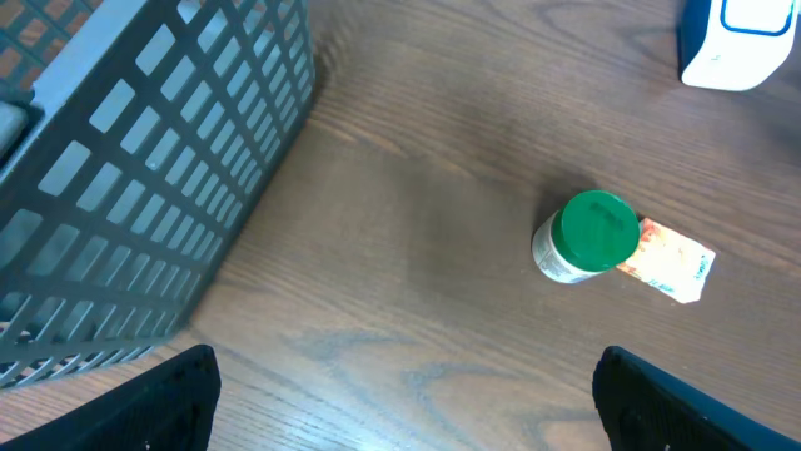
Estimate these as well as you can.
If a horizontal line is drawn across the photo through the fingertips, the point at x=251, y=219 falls above it.
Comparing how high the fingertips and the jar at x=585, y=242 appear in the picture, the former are lower.
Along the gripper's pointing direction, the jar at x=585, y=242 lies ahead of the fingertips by 0.220m.
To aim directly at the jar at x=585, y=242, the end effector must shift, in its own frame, down.
